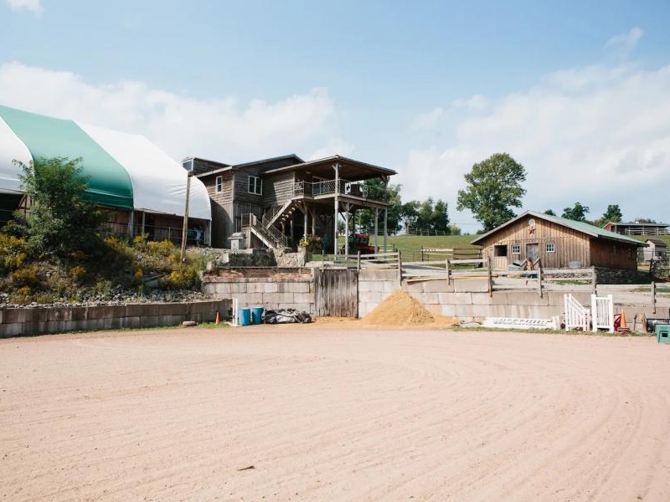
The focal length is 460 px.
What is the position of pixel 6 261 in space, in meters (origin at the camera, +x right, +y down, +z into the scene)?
(-12.23, 0.39, 16.69)

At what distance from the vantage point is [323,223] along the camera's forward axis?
34.1m

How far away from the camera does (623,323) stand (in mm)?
14292

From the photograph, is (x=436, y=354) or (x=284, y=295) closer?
(x=436, y=354)

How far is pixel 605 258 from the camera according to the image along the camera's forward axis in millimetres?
30413

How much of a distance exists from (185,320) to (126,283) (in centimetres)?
306

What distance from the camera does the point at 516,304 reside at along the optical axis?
1708 centimetres

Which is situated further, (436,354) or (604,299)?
(604,299)

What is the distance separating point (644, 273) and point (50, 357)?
3782 centimetres

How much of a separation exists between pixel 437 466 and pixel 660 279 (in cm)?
3492

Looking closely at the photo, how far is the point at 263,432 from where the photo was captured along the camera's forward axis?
5.26 meters

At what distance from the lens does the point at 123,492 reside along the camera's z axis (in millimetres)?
3751

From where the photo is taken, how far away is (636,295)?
16.6m

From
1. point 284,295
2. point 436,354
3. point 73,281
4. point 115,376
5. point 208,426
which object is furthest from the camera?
point 284,295

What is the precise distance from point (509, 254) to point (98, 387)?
29.9m

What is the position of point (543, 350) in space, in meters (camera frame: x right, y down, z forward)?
(5.04, 2.43, 11.29)

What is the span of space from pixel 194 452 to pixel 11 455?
5.96ft

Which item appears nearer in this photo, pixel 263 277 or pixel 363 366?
pixel 363 366

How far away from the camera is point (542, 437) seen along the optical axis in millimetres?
5137

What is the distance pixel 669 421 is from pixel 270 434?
15.8ft

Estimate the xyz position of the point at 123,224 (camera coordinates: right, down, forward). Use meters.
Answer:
(-12.20, -1.52, 26.08)

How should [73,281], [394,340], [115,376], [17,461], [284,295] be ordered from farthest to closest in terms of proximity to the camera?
[284,295] > [73,281] > [394,340] > [115,376] > [17,461]

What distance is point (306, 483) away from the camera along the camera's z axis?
13.1 feet
